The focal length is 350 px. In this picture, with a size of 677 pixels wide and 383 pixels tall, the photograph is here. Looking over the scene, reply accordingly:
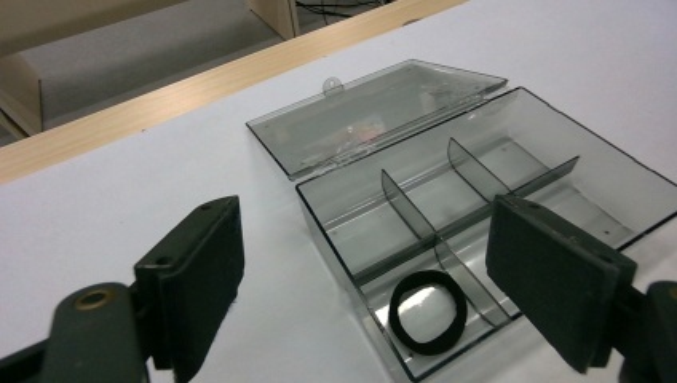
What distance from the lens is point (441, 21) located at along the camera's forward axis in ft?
1.377

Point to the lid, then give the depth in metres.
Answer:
(376,117), 0.308 metres

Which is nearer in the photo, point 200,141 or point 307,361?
point 307,361

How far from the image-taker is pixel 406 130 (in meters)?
0.232

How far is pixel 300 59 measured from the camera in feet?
1.378

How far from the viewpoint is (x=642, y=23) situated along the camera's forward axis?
39.9 cm

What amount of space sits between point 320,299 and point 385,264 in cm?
4.5

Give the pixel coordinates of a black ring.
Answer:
(430,311)

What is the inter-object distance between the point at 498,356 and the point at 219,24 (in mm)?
1917

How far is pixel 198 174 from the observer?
0.921ft

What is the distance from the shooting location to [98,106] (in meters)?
1.347

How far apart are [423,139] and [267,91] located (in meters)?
0.177

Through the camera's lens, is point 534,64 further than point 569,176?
Yes

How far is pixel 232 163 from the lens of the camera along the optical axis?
0.937 feet

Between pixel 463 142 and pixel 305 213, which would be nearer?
pixel 305 213

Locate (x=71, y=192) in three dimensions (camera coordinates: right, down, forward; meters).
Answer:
(-0.215, 0.001, 0.278)

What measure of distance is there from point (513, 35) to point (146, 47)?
172.1cm

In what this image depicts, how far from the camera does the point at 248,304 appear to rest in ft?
0.689

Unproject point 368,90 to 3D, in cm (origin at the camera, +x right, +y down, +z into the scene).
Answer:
(3.0, -9.7, 33.4)
